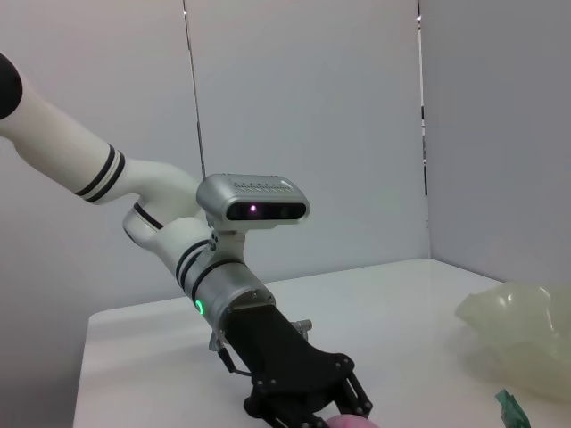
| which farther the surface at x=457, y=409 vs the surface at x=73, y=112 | the surface at x=73, y=112 |
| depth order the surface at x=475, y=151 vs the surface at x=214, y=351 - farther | the surface at x=475, y=151 |
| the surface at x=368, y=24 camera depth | 37 in |
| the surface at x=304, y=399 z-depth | 16 in |
